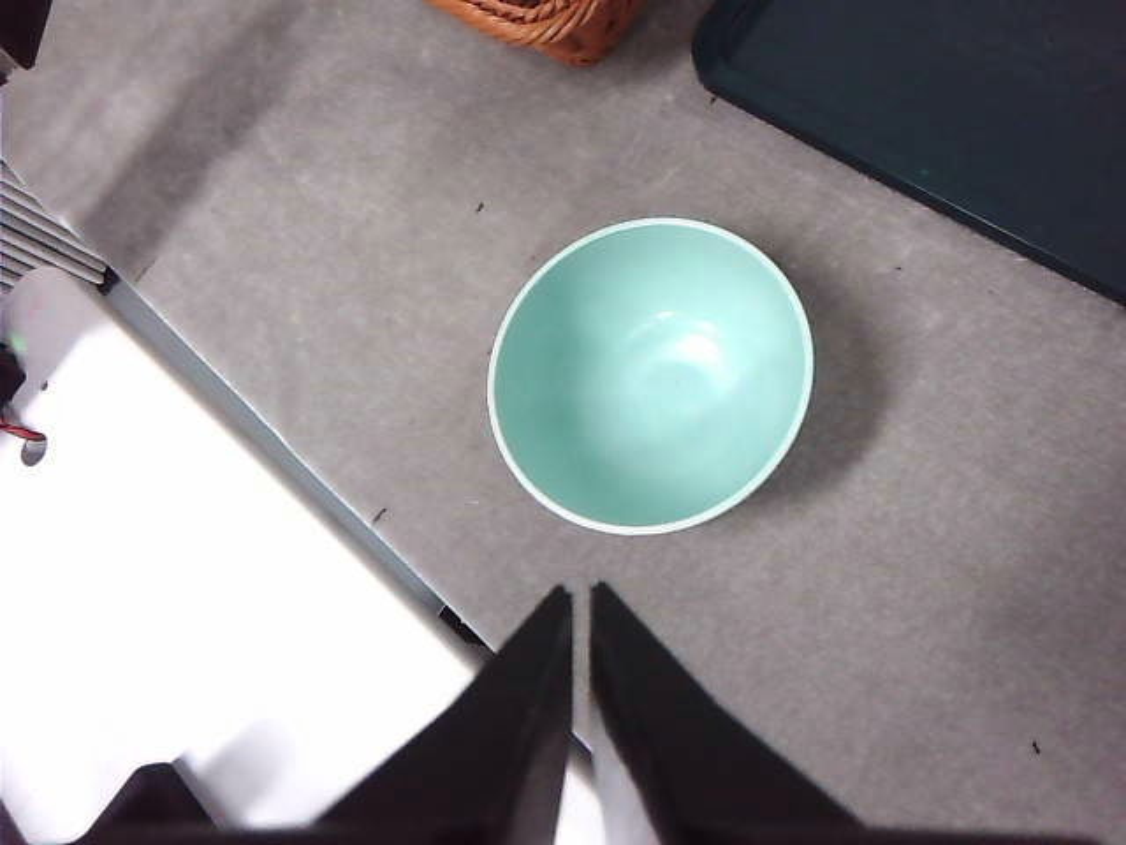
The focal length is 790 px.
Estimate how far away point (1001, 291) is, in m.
0.306
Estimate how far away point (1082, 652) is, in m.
0.268
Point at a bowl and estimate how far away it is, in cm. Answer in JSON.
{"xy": [651, 365], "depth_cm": 34.2}
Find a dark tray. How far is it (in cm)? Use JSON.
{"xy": [982, 106], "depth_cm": 32.2}
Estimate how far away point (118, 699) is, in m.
0.386
